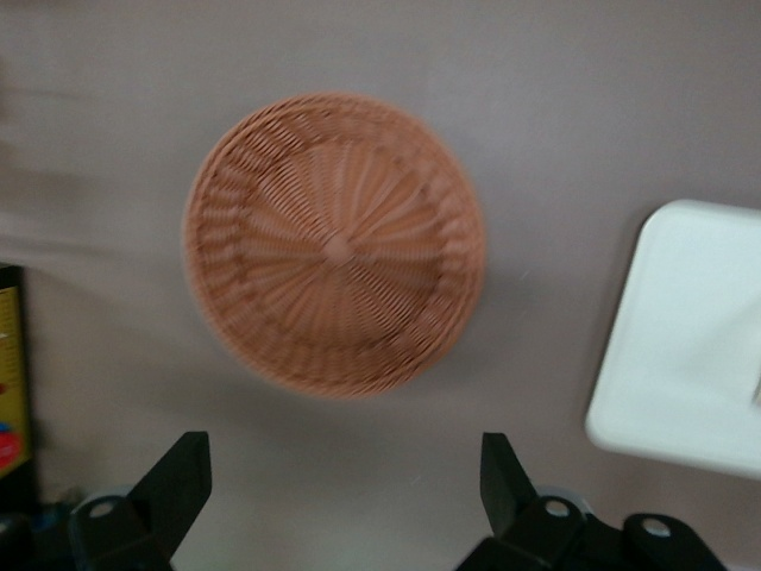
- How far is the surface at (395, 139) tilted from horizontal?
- About 58 deg
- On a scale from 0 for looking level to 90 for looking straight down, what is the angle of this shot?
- About 76 deg
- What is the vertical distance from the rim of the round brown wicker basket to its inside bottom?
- About 2 inches
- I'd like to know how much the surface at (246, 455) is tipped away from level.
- About 0 deg
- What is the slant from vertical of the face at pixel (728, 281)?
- About 89 deg
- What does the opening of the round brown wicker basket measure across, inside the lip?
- About 11 inches
